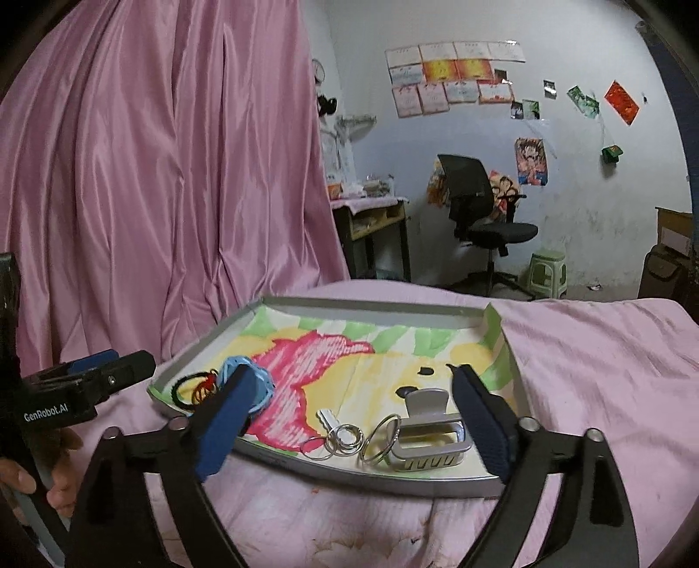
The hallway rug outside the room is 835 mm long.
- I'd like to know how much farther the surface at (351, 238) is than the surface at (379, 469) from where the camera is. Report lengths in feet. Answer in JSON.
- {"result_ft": 2.8}
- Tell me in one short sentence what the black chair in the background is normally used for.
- It is normally used for sitting on, such as at a desk.
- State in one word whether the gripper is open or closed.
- Open
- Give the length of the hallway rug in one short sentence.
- The hallway rug is 835 mm long.
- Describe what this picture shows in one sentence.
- A gripper reaches toward a shallow tray with a colourful painted base holding hair ties, a key ring and a hair claw clip, on a pink cloth in a room with a black office chair.
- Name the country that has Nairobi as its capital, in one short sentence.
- Nairobi is the capital of Kenya.
